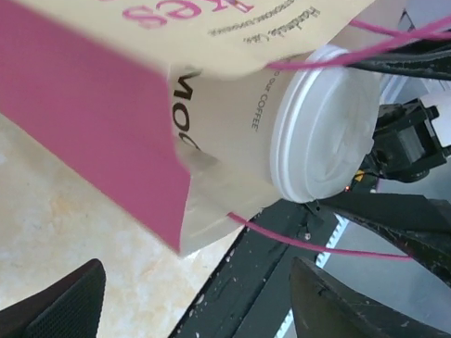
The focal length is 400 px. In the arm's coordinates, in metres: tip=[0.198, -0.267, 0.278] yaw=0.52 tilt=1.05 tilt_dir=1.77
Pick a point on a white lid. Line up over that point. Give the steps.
White lid: pixel (328, 113)
Spot straight below the gripper: (62, 261)
Error right in the picture: about 0.083 m
Error up in the picture: about 0.079 m
Picture right, in the arm's axes = (cos(yaw), sin(yaw)) = (cos(0.52), sin(0.52)) = (0.868, 0.497)
Picture up, in the arm's axes = (-sin(yaw), cos(yaw)) = (-0.497, 0.868)
Move = error right * picture right + error up * picture up = 0.083 * (0.868, 0.497) + 0.079 * (-0.497, 0.868) = (0.033, 0.110) m
Goal = tip + move = (0.198, -0.267) + (0.033, 0.110) = (0.231, -0.157) m
Distance to move = sqrt(0.033^2 + 0.110^2) = 0.115 m
Lined up to begin with (within 0.02 m)? 0.115 >= 0.02, so no
